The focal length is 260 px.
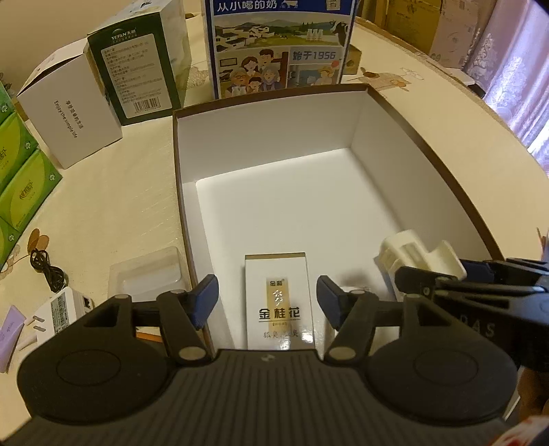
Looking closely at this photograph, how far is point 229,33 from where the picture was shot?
0.281 meters

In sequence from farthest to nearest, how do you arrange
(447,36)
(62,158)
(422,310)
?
1. (447,36)
2. (62,158)
3. (422,310)

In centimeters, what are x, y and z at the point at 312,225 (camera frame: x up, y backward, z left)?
(-0.9, -30.3, -5.4)

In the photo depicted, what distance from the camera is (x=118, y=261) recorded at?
0.906 ft

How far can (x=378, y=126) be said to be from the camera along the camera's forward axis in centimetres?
29.0

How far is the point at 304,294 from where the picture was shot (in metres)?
0.224

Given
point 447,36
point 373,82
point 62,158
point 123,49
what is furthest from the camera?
point 447,36

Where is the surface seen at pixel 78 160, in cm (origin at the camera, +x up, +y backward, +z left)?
(10.5, -36.2, 34.1)

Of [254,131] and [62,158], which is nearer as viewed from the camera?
[254,131]

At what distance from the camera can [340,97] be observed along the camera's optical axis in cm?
28.8

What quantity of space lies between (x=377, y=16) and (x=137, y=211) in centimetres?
119.0

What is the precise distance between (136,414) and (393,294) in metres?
0.283

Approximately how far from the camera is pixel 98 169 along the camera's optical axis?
354 mm

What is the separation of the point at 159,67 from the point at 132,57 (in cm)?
5.1

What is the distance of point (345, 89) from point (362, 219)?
0.549ft

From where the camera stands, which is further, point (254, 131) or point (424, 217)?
point (254, 131)

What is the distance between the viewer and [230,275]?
0.883 ft

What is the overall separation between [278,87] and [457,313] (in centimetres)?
39.7

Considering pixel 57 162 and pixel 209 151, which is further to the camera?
pixel 57 162

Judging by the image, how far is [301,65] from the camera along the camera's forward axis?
35.6 centimetres

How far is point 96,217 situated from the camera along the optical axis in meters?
0.307

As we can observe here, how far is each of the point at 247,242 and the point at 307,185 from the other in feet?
0.366

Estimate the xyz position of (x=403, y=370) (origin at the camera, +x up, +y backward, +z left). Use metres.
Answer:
(-0.038, -0.048, -0.034)
